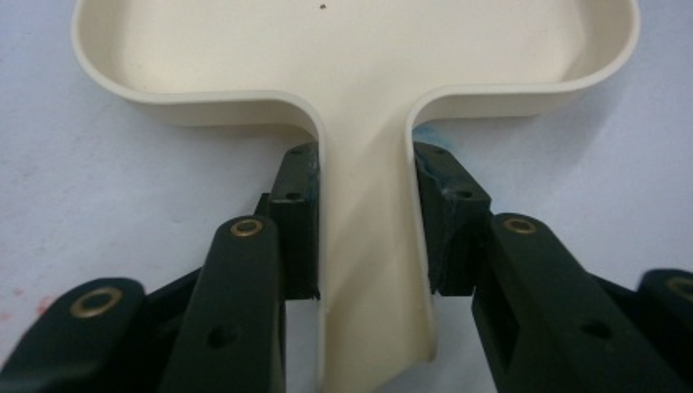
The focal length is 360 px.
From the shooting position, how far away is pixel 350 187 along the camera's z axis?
0.104 m

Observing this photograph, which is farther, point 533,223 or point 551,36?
point 551,36

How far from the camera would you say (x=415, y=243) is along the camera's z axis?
3.55 inches

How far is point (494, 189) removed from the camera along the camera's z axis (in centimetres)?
12.3

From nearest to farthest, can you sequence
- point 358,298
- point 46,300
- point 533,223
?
point 533,223 → point 358,298 → point 46,300

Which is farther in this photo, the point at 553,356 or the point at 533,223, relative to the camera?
the point at 533,223

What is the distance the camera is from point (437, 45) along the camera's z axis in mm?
120

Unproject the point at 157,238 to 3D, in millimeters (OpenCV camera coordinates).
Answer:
(-64, 15, 121)

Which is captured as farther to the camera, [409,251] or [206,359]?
[409,251]

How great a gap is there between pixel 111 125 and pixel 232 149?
0.152 ft

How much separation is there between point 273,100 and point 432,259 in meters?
0.057

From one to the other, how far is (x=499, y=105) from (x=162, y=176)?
0.113 meters

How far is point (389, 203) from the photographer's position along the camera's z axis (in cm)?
10.2

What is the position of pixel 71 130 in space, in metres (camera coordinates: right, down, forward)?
(-0.100, -0.024, 0.129)

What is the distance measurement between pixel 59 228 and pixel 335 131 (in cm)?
10.2

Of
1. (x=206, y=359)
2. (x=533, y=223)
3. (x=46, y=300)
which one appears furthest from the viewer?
(x=46, y=300)

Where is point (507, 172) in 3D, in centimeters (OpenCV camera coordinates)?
(5.7, -0.8, 12.4)

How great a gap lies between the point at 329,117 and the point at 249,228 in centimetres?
5.2

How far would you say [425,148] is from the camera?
0.099 metres

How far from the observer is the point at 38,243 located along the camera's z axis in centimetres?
12.1

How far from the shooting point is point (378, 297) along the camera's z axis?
93 millimetres

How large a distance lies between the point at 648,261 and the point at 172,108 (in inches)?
6.19

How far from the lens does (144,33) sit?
121 mm
